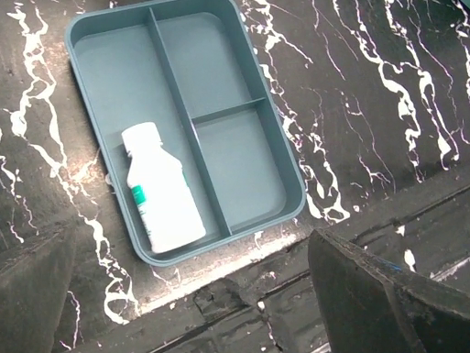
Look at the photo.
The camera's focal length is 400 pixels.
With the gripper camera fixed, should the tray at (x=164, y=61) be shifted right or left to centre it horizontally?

right

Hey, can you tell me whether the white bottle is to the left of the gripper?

yes

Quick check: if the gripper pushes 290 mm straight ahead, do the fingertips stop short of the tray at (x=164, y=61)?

no

